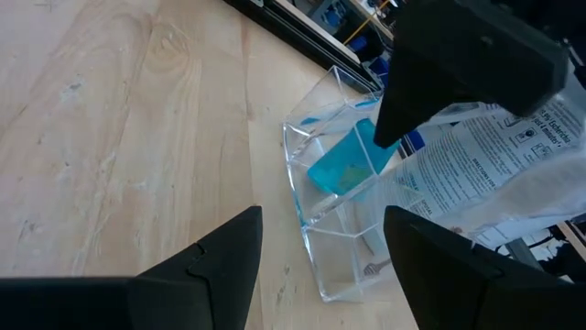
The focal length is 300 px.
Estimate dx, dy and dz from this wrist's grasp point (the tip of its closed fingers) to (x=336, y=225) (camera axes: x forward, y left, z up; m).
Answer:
(0.157, -0.027, -0.034)

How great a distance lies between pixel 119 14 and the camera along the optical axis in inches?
9.38

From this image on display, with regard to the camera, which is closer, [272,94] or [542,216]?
[542,216]

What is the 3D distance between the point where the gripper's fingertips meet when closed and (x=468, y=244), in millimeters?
49

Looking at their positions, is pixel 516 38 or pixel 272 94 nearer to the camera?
pixel 516 38

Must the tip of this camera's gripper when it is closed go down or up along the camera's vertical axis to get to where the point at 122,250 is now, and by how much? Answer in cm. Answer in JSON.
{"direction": "down", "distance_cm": 2.3}

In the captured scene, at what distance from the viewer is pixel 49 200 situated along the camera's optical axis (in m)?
0.14

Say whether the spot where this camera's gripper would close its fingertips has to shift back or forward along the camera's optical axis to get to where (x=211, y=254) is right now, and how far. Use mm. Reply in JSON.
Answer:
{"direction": "back", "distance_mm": 41}

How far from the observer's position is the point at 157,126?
200 millimetres

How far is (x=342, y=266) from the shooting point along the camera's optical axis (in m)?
0.24

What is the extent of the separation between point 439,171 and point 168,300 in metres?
0.24

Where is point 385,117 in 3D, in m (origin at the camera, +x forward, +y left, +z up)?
(0.192, -0.059, 0.032)

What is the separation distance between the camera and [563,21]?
143 mm

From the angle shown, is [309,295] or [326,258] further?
[326,258]

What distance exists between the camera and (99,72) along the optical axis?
0.634 ft

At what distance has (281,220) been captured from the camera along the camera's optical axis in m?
0.23

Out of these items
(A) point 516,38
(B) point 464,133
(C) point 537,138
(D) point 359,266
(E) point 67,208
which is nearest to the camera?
(A) point 516,38

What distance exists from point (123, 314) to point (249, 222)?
53mm

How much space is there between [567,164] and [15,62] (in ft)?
1.09

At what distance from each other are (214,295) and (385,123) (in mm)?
164

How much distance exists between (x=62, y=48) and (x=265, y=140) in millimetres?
157

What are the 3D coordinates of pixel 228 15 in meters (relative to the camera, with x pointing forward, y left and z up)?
(0.370, 0.083, 0.190)

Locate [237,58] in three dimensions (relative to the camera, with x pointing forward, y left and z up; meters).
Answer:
(0.325, 0.063, 0.119)

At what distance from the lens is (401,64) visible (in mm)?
164

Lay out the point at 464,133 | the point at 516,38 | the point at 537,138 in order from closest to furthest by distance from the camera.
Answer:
the point at 516,38 → the point at 537,138 → the point at 464,133

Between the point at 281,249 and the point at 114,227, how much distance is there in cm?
10.7

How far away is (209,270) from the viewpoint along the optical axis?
0.06 m
